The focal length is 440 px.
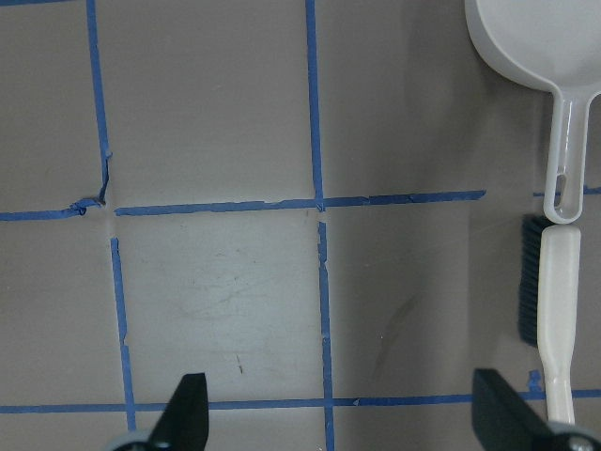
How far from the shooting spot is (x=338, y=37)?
1.546 feet

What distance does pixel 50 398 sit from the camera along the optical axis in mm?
532

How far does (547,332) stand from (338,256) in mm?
229

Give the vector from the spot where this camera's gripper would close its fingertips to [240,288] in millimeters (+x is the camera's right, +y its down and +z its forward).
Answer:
(-85, 15, 347)

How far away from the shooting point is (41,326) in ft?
1.71

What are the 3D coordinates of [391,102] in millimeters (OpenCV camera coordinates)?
(97, -136, 477)

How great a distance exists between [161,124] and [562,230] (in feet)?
1.43

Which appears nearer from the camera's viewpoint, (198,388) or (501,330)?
(198,388)

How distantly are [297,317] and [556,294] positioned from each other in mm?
275

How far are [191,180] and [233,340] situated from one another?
19.3 centimetres

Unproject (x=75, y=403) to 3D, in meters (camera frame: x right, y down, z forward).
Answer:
(-0.278, 0.216, 0.531)

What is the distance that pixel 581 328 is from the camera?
19.62 inches

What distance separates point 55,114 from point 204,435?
0.47 meters

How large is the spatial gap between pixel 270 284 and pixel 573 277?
1.041 ft

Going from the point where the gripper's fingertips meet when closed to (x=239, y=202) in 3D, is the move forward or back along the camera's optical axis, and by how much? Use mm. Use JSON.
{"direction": "forward", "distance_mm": 335}

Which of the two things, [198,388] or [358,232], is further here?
[358,232]

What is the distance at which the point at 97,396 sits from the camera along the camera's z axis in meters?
0.53

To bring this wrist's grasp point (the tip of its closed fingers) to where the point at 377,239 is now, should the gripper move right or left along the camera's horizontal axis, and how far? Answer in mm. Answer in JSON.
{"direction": "right", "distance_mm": 72}

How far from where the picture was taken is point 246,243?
0.50m

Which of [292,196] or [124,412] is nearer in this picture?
[292,196]

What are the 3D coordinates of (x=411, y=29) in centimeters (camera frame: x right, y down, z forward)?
(11.7, -21.2, 46.8)

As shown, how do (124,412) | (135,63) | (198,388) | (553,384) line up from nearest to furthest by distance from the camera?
(198,388) → (553,384) → (135,63) → (124,412)

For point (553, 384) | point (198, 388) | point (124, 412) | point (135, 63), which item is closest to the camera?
point (198, 388)

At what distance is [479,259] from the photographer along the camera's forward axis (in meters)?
0.49

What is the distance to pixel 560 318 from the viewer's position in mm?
442

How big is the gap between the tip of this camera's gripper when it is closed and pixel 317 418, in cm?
40.1

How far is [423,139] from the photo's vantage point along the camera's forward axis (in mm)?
481
